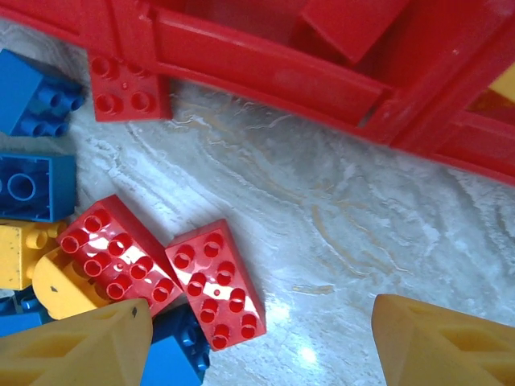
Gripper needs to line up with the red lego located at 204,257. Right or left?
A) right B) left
B
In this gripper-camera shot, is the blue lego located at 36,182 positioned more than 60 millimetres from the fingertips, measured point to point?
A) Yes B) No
A
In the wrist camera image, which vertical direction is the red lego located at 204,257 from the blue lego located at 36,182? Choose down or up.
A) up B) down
B
